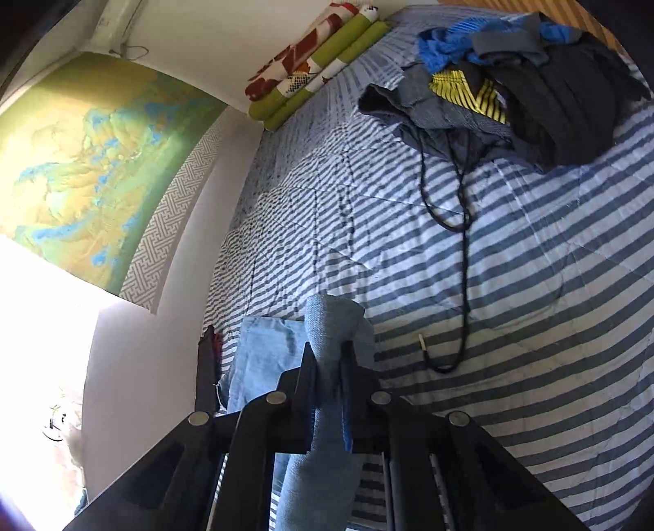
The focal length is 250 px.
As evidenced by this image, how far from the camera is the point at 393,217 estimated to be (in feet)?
1.062

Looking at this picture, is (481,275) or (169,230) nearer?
(481,275)

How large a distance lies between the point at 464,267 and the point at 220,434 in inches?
9.40

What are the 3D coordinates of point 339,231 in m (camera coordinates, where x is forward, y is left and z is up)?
(0.404, -0.017, 0.087)

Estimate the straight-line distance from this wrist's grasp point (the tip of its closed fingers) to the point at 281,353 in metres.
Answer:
0.275

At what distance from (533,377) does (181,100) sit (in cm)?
184.2

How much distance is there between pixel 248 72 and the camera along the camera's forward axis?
1.120 metres

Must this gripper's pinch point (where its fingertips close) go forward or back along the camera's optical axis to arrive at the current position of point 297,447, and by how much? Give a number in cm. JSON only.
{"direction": "back", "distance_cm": 6.4}

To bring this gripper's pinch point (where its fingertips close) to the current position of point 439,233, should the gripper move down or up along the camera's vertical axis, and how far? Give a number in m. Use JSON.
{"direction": "up", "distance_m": 0.094}

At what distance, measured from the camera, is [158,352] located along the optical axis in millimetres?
728

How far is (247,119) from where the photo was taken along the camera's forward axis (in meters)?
1.446

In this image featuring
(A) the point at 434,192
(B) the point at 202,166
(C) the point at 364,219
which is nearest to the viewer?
(A) the point at 434,192

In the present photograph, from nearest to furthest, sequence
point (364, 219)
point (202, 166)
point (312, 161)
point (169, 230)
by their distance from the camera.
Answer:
point (364, 219), point (312, 161), point (169, 230), point (202, 166)

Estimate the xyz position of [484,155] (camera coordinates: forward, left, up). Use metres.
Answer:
(0.223, -0.177, 0.148)

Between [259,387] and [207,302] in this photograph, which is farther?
[207,302]

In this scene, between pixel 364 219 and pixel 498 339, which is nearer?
pixel 498 339

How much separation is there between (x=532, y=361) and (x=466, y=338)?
0.220 feet

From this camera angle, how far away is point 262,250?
64.1cm

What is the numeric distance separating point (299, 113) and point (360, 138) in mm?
768

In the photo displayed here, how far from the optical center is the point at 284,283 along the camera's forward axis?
49.5cm

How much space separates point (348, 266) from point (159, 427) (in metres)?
0.831

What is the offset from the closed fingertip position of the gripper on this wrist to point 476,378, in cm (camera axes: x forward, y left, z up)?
(5.1, -12.4, -4.3)

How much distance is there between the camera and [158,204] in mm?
838

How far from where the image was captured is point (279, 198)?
68.3cm

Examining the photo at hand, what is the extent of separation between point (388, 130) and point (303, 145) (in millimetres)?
444

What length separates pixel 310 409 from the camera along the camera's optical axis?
77 mm

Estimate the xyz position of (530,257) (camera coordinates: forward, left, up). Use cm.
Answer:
(17.1, -17.6, 2.5)
